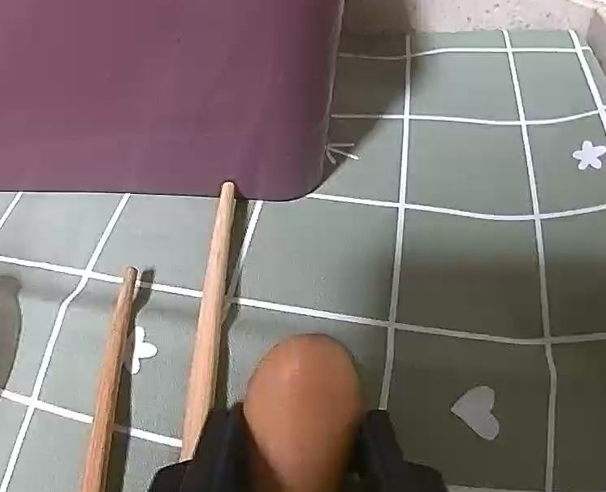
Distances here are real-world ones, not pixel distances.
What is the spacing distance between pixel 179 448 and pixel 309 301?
0.190 feet

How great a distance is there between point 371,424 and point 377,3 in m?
0.206

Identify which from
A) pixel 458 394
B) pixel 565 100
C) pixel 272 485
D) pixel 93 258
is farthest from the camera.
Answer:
pixel 565 100

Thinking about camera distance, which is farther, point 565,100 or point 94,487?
point 565,100

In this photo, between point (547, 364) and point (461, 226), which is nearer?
point (547, 364)

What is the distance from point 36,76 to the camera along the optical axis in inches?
5.30

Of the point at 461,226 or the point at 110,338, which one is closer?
the point at 110,338

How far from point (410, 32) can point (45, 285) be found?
20.6cm

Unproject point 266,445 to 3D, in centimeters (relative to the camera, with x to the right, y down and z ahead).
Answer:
(-0.9, 4.7, 11.1)

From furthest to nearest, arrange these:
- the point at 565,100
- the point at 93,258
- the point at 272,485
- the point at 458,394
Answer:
the point at 565,100, the point at 93,258, the point at 458,394, the point at 272,485

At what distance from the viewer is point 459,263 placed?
0.157 meters

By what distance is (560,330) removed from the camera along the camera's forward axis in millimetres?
137

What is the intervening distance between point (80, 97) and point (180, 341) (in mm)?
82

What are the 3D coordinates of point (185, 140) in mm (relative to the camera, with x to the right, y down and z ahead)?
(-37, -34, 155)

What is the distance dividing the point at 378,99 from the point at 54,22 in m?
0.137

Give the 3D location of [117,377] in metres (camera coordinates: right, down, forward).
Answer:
(-0.052, 0.036, 0.129)

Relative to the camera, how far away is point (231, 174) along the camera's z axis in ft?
0.545

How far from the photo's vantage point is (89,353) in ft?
0.447

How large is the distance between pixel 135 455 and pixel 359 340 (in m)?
0.070

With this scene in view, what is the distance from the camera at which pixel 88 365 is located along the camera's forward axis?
0.134 meters

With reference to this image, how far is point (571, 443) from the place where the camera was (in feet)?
0.383

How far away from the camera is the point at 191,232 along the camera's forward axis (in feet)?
0.546

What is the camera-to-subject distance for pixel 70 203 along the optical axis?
0.575ft
